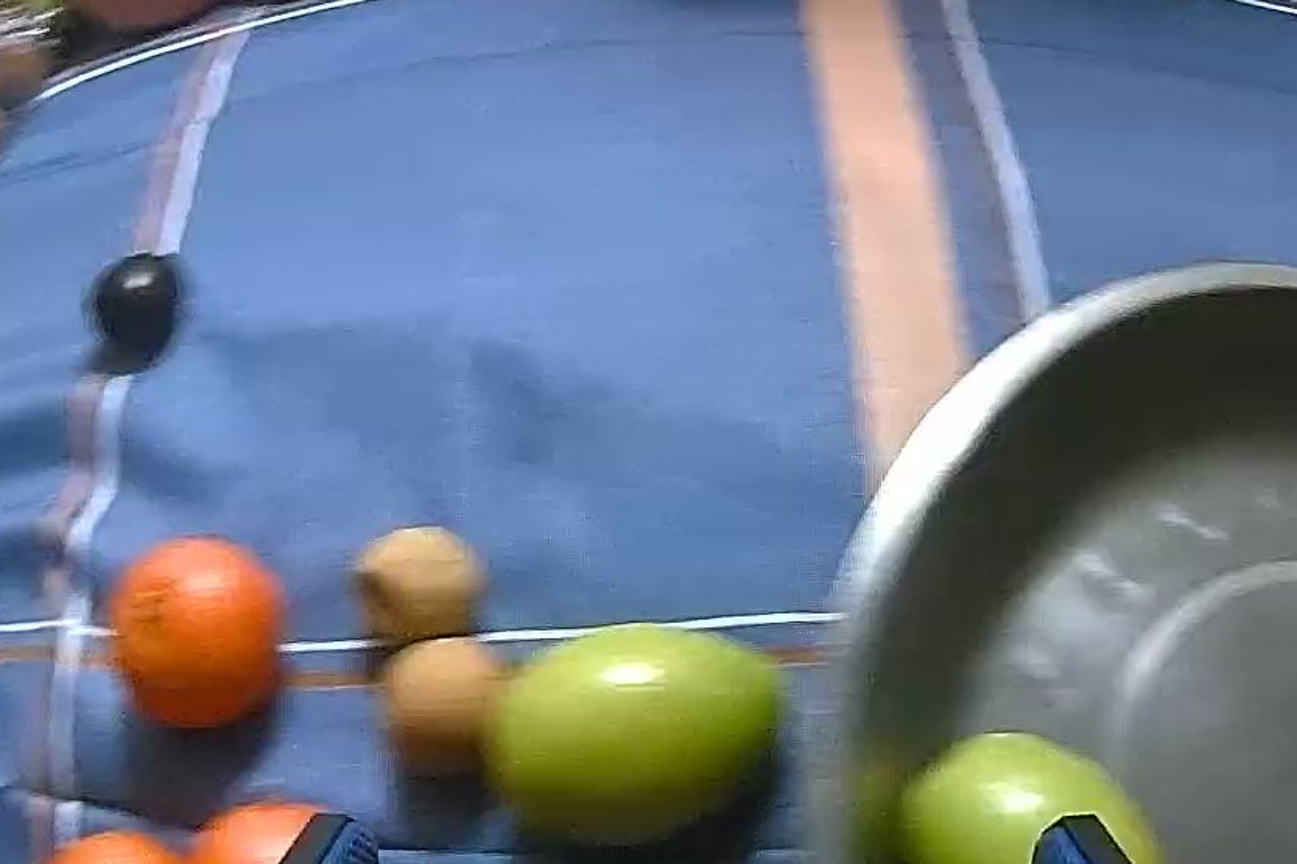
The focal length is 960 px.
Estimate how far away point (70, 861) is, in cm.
16.0
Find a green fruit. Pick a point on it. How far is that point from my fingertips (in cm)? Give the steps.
Where the fingertips would meet: pixel (706, 835), depth ≈ 12.9 cm
Green fruit: pixel (620, 735), depth ≈ 15.8 cm
Forward = object depth - fingertip depth = 15.8 - 12.9 = 2.9 cm
Right of the fingertips ≈ -1.4 cm
Down from the fingertips ≈ -0.9 cm
Distance = sqrt(forward^2 + right^2 + down^2) = sqrt(2.9^2 + (-1.4)^2 + (-0.9)^2) = 3.3 cm
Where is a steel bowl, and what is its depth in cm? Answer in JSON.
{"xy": [1243, 537], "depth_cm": 19.5}
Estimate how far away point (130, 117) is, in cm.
26.2
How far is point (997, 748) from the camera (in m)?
0.158
